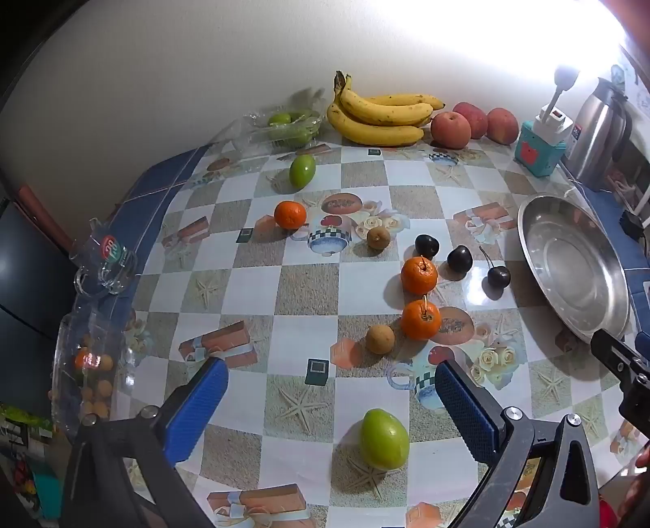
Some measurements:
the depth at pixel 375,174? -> About 33.5 centimetres
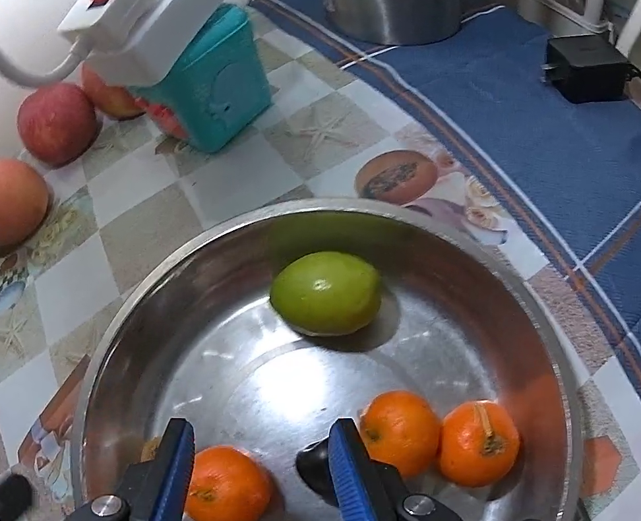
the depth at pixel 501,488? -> About 15.0 centimetres
